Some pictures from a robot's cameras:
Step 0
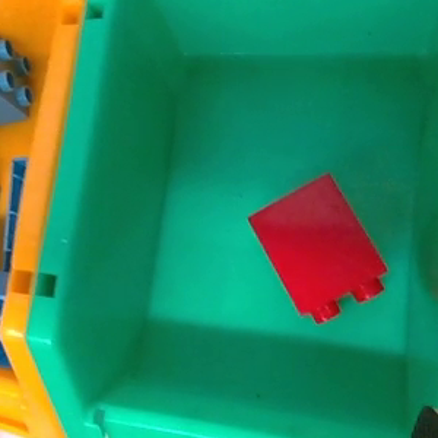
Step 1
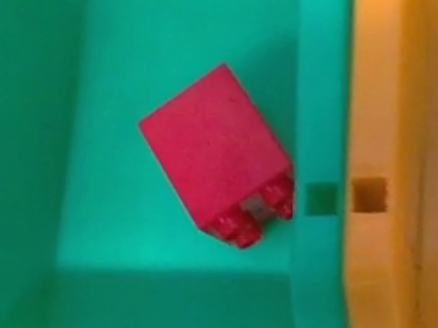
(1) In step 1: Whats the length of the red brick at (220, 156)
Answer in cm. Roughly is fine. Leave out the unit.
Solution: 5
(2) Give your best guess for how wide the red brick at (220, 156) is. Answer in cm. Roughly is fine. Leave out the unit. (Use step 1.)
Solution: 3
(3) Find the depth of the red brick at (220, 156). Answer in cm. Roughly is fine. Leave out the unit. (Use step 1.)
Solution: 20
